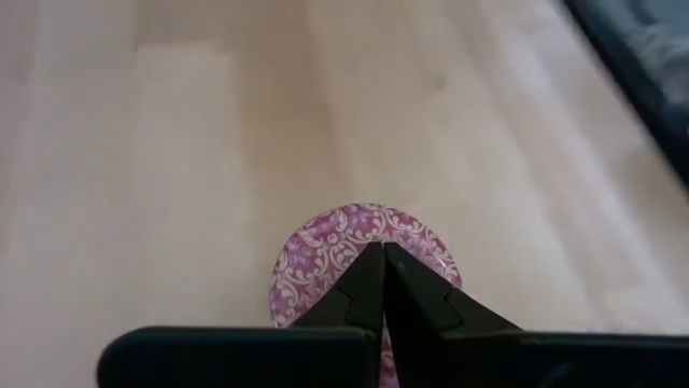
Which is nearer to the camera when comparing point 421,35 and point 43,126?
point 43,126

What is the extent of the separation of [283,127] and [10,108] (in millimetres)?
105

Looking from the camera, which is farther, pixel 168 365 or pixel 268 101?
pixel 268 101

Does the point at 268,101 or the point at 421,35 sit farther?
the point at 421,35

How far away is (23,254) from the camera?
116mm

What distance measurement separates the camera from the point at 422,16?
187 mm

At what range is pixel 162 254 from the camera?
12.2 centimetres

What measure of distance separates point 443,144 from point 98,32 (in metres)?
0.162

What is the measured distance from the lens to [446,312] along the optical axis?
6.4cm

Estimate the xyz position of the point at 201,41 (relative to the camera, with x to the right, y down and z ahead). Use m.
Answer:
(-0.067, -0.072, 0.159)

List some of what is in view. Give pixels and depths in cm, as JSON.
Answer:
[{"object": "pink patterned round disc", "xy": [324, 253], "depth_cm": 10.2}]

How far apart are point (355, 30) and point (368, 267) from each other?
13.6cm

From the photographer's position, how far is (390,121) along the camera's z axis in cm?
15.7

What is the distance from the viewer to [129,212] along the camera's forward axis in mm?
126

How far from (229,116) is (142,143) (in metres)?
0.035

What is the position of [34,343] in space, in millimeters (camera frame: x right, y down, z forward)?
(-97, 45, 107)

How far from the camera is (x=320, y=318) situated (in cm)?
6.1

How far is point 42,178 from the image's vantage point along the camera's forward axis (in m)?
0.126
